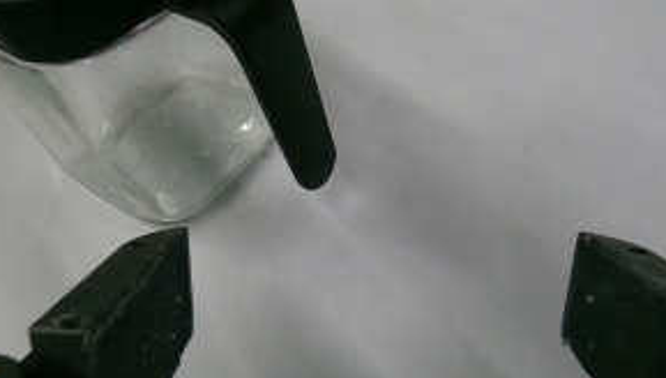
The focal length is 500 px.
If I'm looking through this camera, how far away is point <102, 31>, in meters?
0.108 metres.
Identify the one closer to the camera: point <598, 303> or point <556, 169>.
Point <598, 303>.
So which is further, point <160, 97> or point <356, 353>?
Point <160, 97>.
